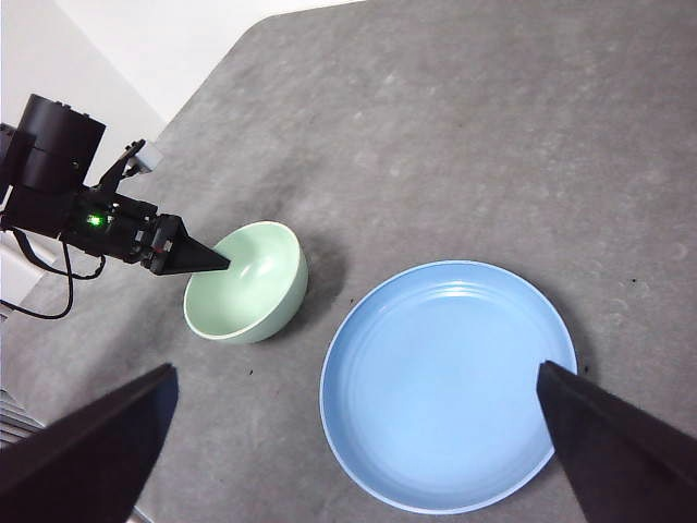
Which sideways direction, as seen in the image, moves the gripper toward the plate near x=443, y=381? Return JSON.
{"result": "right"}
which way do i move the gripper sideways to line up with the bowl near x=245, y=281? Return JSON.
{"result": "left"}
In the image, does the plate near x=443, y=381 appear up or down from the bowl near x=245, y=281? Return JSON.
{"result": "down"}
